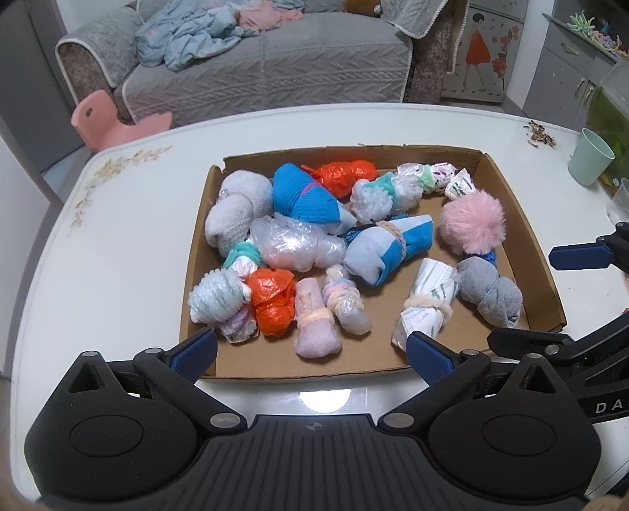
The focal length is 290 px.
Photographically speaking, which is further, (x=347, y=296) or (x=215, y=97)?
(x=215, y=97)

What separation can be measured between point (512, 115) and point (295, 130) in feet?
1.398

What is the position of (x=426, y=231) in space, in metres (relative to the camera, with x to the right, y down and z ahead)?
(0.094, -0.034, 0.248)

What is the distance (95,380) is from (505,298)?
0.273m

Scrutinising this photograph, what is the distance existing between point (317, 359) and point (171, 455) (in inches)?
7.50

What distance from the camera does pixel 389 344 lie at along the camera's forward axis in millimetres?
233

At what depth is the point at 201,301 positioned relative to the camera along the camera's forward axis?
0.202 metres

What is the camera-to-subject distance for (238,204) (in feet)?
0.800

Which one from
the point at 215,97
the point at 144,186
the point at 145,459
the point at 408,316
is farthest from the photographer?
the point at 215,97

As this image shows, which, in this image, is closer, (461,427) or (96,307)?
(461,427)

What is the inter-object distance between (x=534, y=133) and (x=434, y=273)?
0.440 m

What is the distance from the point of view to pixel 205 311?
0.203 meters

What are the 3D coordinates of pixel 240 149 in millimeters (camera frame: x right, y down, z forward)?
(-110, -164, 361)

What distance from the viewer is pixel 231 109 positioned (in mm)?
857

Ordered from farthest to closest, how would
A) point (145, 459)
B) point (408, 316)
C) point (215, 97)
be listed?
point (215, 97)
point (408, 316)
point (145, 459)

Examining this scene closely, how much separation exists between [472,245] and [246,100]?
36.18 inches

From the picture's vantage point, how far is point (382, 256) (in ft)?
0.745

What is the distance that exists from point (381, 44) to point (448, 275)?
982 millimetres

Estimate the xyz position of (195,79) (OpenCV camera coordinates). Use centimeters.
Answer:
(-41.1, -62.3, 73.6)

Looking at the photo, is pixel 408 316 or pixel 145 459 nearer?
pixel 145 459

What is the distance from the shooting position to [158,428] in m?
0.051

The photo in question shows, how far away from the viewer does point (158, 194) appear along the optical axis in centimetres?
32.7

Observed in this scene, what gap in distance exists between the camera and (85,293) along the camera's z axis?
10.02 inches
